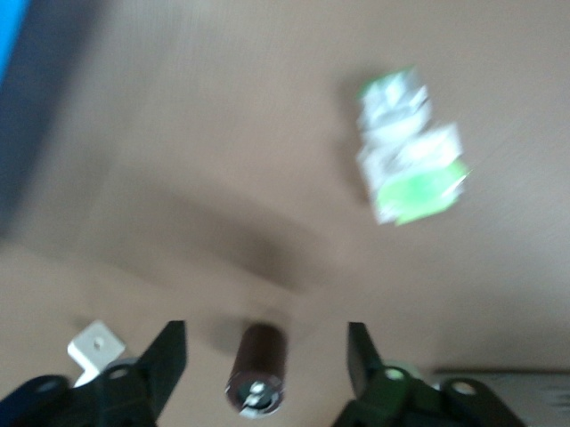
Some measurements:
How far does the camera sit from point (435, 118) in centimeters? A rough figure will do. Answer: 17 cm.
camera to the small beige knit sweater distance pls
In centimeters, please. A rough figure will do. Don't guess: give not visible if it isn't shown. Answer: not visible
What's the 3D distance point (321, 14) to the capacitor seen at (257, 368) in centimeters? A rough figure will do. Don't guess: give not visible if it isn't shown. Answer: 17 cm.
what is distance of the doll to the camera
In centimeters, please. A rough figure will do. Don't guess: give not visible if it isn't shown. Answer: not visible
